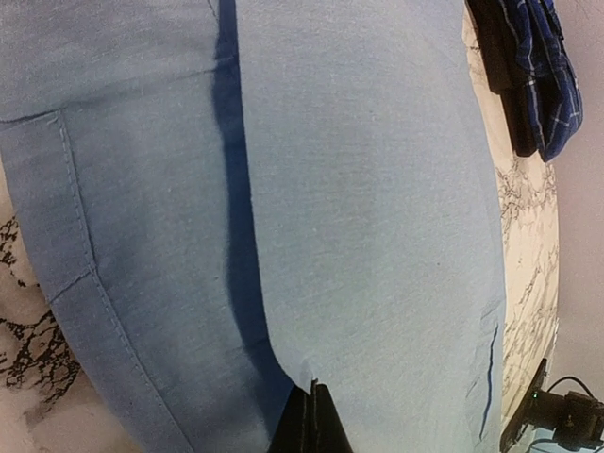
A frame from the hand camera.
For the spot at (414, 133) and the spot at (542, 367), which is farther from the camera? The spot at (542, 367), by depth.
Find the depth of the spot at (91, 20). A rough figure will do. Depth: 6 centimeters.
Estimate how far the spot at (536, 259) lies from the spot at (284, 115) in the physical scene. A rough figure will do. Estimated: 38 centimeters.
